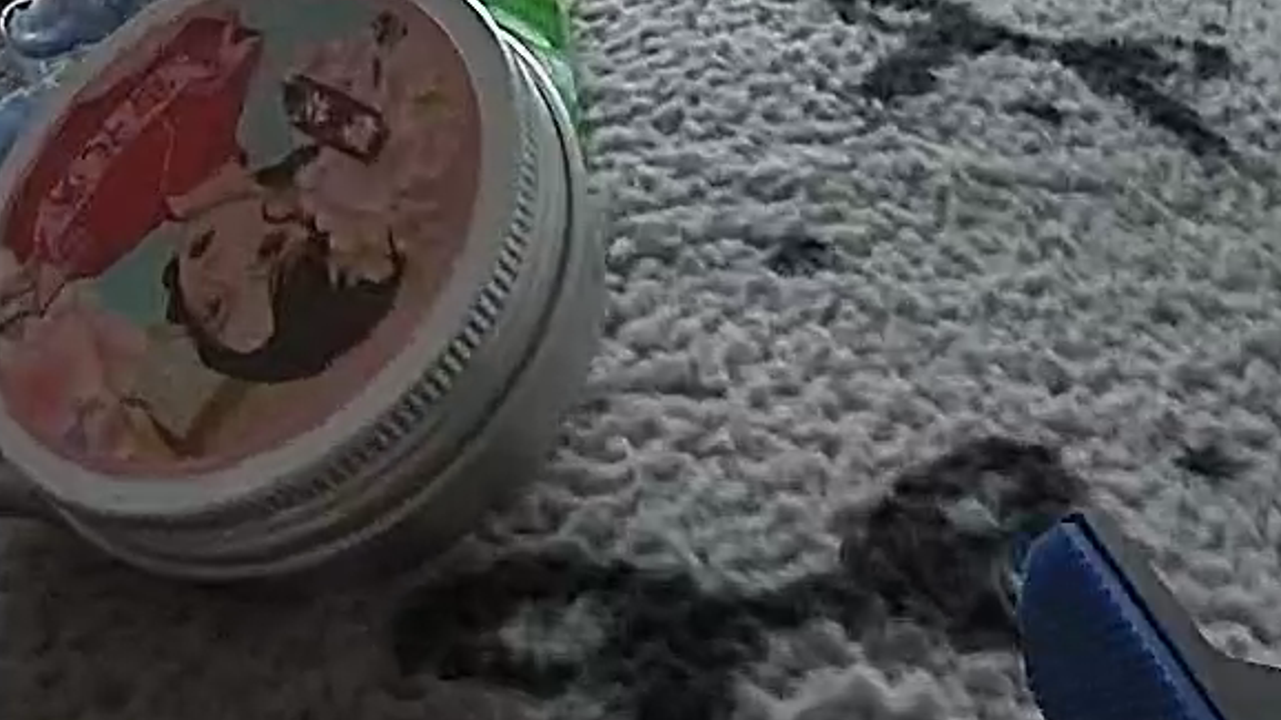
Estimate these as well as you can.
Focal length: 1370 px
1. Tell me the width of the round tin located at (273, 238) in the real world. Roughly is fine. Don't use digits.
Seven centimetres
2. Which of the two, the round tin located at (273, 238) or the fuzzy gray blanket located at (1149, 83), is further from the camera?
The fuzzy gray blanket
